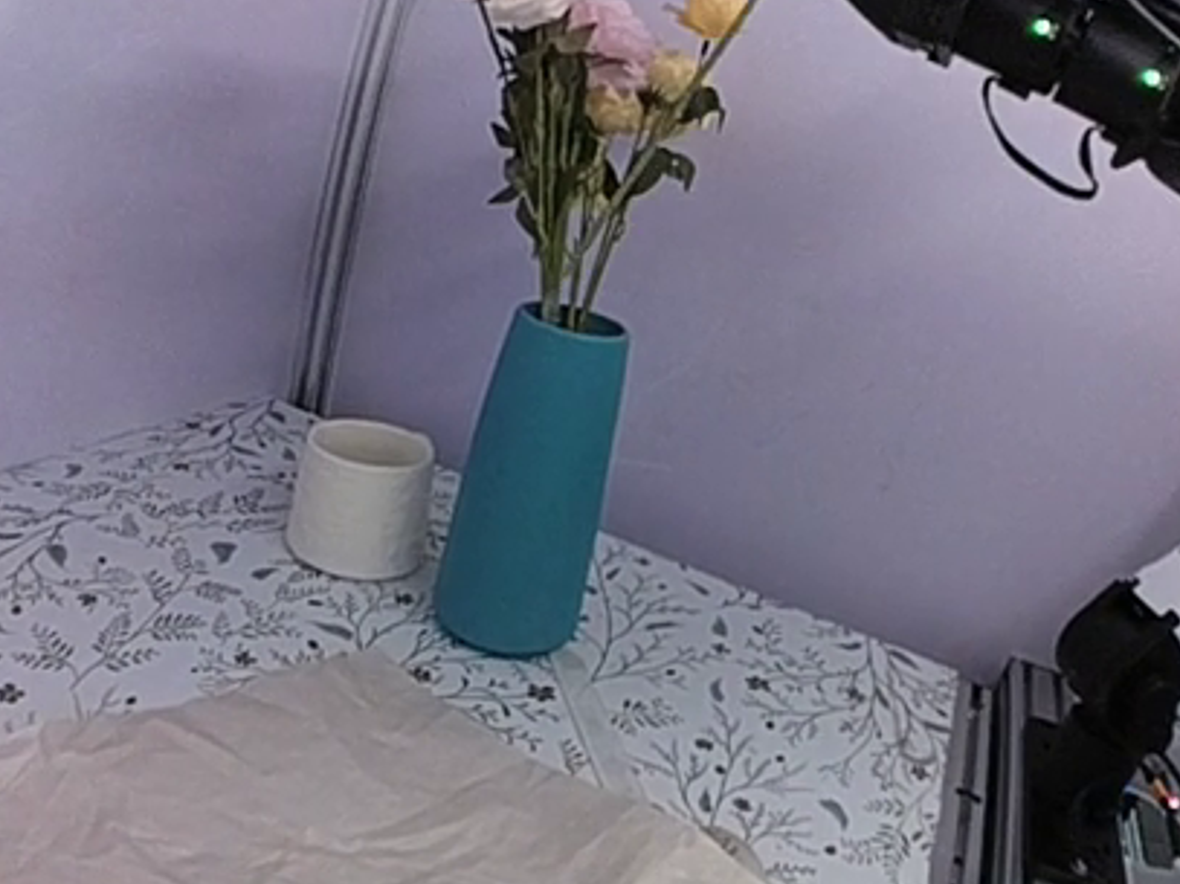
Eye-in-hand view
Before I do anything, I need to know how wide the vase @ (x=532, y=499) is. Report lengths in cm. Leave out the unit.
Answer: 8.7
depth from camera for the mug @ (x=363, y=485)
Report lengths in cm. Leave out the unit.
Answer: 62.7
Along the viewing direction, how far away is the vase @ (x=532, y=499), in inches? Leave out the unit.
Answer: 22.9
